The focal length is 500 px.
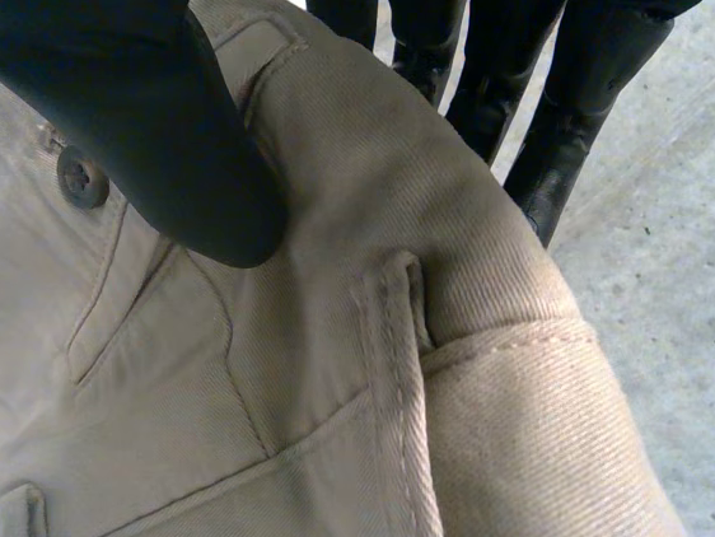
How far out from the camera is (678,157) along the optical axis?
0.608m

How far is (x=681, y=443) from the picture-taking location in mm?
566

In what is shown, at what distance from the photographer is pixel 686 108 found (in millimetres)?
611

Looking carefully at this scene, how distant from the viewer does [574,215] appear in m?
0.661

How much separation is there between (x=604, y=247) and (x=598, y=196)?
0.067m

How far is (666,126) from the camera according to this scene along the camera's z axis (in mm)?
620

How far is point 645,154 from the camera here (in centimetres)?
62.7

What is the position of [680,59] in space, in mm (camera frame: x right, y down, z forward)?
(399, -259, 621)

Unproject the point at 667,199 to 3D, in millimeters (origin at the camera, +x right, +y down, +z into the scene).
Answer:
(375, -84, 608)

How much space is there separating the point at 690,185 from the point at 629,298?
151 millimetres

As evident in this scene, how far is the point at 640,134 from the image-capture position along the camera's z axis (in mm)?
633

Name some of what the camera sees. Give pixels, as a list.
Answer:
- shorts [332, 406]

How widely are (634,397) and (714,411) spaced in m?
0.079

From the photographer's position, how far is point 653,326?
1.959ft

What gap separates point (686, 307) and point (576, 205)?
6.99 inches
